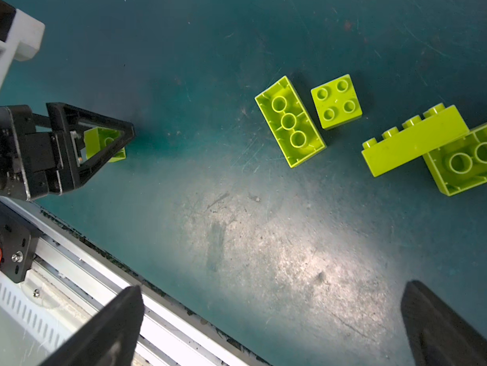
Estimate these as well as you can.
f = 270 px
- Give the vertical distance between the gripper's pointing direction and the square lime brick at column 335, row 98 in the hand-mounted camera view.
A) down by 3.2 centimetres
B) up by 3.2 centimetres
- B
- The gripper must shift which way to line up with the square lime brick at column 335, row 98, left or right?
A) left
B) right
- B
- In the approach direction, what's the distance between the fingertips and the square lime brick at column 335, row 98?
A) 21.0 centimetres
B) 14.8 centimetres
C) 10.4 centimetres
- B
